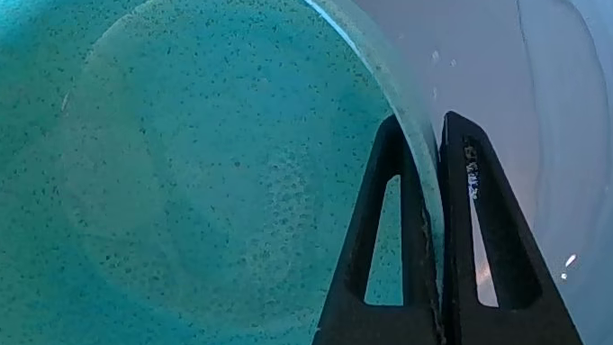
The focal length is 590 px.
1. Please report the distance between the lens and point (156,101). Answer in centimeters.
16.9 cm
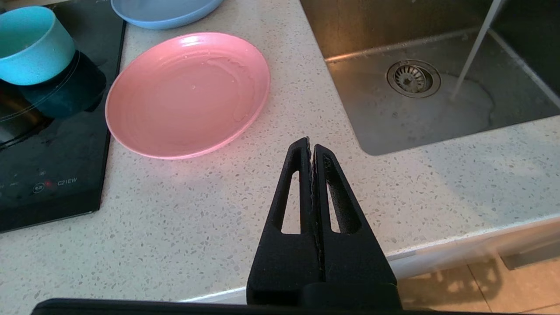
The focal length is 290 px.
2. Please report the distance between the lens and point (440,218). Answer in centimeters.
26.6 cm
